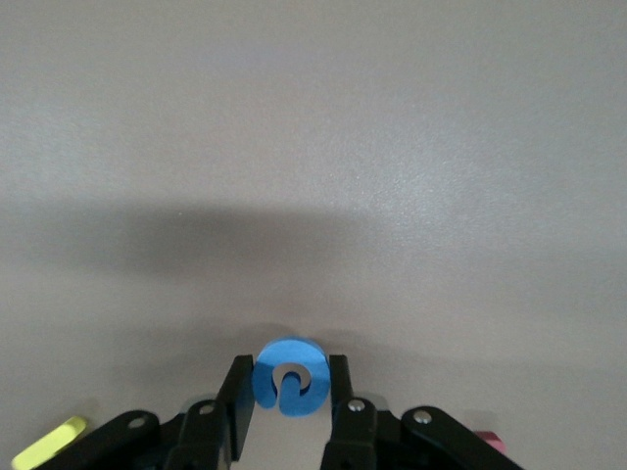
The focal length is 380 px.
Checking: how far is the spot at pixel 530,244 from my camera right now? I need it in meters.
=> approximately 0.175 meters
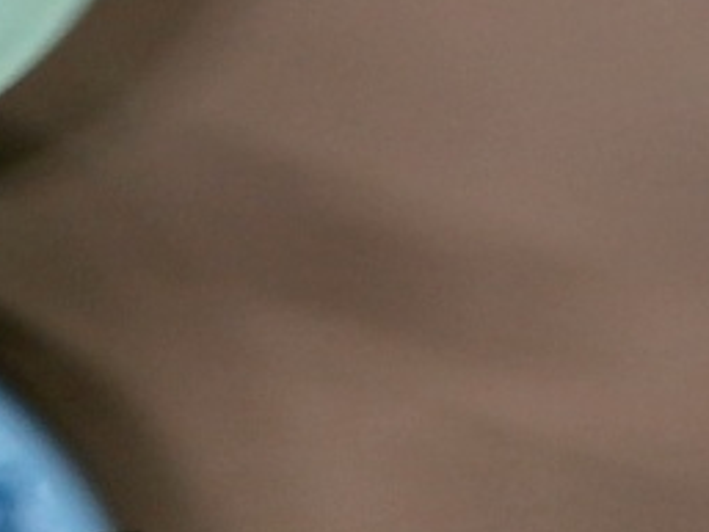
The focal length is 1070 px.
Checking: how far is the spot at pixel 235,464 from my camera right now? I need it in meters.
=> approximately 0.266 meters
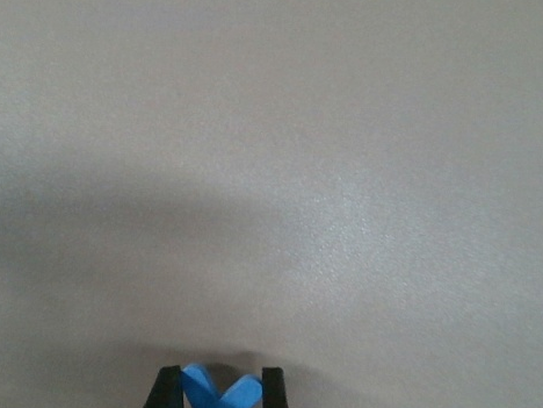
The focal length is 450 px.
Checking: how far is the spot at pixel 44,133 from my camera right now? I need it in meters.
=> approximately 0.166 meters
